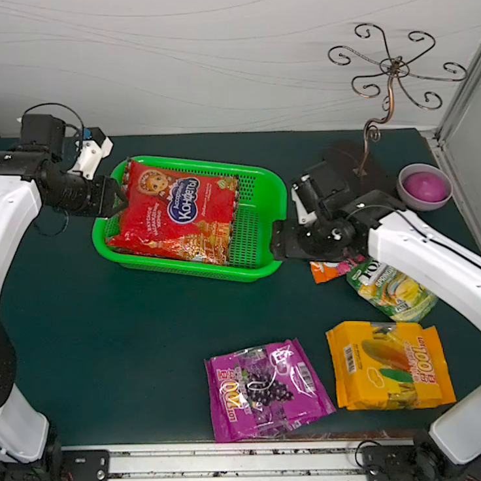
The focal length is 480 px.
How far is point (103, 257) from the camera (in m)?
0.911
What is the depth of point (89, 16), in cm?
102.0
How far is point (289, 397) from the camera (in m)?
0.782
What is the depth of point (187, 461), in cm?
77.0
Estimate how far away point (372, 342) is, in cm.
83.4
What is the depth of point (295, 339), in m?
0.835
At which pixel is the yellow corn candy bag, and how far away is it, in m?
(378, 365), 0.810 m
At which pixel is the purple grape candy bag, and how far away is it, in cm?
(268, 390), 78.5 cm
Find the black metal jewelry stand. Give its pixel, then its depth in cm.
(394, 69), 91.2 cm
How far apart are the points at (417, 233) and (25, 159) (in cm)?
49.1
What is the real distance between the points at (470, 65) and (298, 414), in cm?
87.0
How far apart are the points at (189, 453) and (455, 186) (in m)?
0.870
